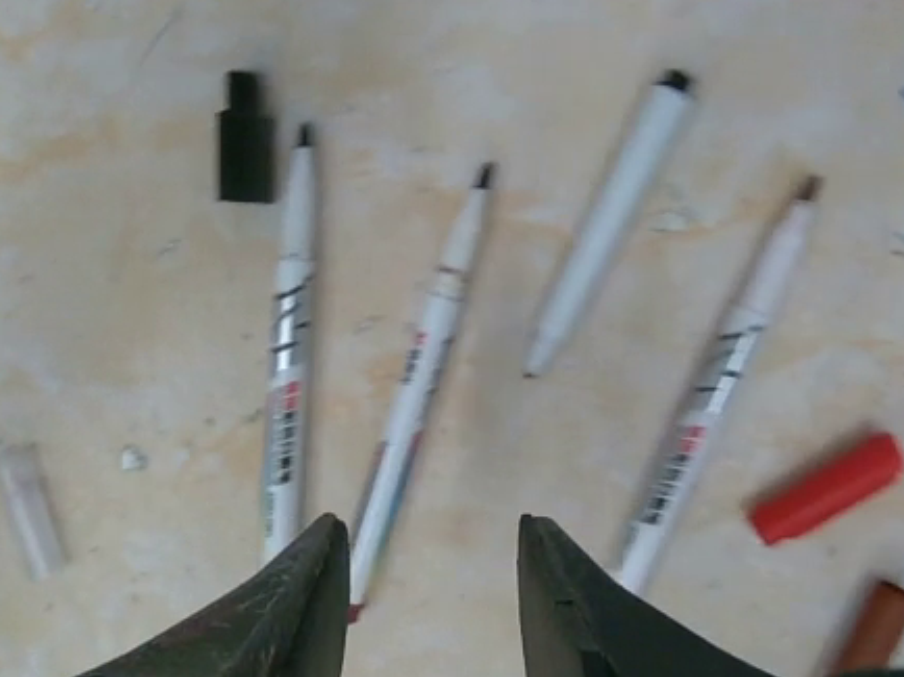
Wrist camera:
Question: Let's figure out how wide the red cap at (x=869, y=465) is. [mm]
Answer: 13

Question: Length of the red cap at (x=869, y=465) in mm?
Answer: 41

Question: What's the depth to the red cap at (x=869, y=465) in mm?
Answer: 210

